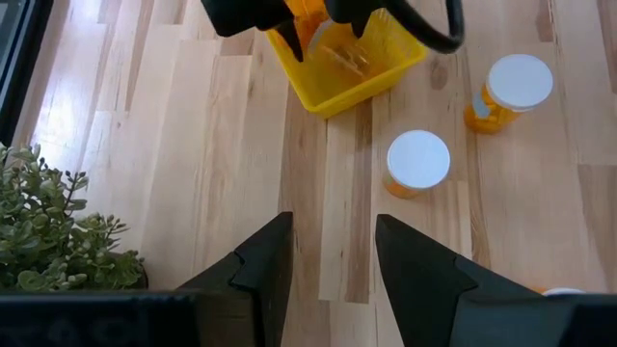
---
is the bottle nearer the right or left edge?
Right.

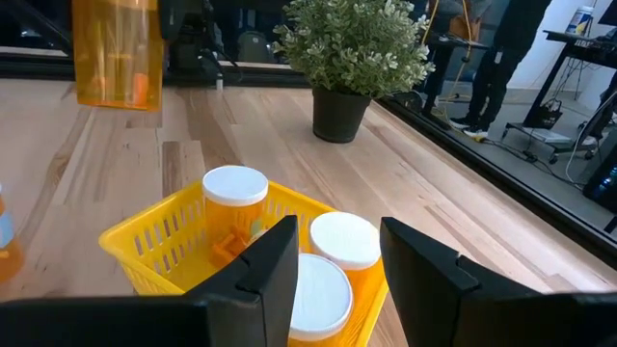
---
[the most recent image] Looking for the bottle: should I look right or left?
Left.

